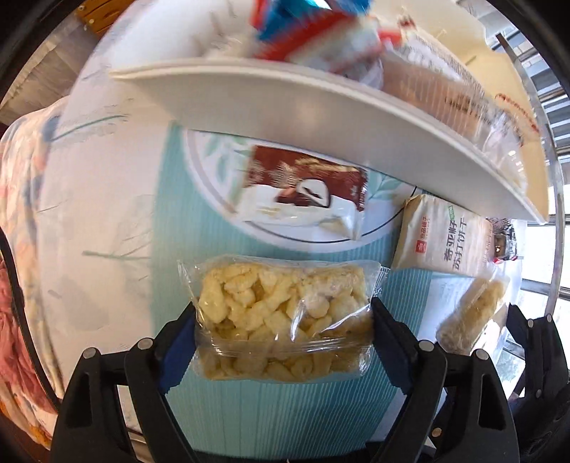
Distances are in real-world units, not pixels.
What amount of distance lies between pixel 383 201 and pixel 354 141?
0.188ft

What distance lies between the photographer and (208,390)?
14.6cm

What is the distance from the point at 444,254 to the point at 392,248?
0.130 ft

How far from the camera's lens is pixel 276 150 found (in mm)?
134

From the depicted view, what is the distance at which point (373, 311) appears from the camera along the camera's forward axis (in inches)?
3.65

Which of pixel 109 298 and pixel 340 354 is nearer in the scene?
pixel 340 354

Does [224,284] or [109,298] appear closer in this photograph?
[224,284]

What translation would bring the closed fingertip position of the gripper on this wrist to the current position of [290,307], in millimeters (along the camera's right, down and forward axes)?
(3, -9, -47)

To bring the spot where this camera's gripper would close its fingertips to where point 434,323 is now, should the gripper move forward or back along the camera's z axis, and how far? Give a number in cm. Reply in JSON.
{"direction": "forward", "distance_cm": 2.3}

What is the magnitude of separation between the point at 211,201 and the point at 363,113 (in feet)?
0.351

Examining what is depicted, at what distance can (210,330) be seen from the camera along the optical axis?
3.27 inches

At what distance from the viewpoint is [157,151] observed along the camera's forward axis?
134 mm

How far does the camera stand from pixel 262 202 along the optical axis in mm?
139

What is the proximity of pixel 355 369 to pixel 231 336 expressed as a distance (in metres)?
0.058

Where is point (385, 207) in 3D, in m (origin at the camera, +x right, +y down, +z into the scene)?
(0.071, -0.024, 0.140)

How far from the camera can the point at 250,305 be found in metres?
0.084

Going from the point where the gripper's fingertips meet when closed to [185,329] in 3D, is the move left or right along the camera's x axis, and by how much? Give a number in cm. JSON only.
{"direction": "left", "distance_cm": 4.0}

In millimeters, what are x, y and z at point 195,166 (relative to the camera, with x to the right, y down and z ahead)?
(-61, -51, 136)

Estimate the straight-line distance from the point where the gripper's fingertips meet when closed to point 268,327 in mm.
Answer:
49

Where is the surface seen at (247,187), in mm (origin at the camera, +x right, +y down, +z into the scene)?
(-23, -35, 138)

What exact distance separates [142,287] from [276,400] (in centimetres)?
14.2

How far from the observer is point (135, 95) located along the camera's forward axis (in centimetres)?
12.8

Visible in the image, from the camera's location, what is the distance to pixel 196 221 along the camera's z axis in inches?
5.46

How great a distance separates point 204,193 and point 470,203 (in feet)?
0.620

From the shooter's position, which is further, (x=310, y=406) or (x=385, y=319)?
(x=310, y=406)
